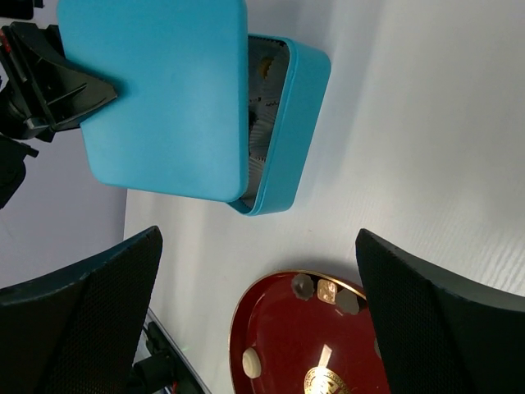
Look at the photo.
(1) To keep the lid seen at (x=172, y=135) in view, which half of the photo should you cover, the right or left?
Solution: Right
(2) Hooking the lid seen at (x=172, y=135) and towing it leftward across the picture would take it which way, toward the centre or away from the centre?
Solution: Away from the centre
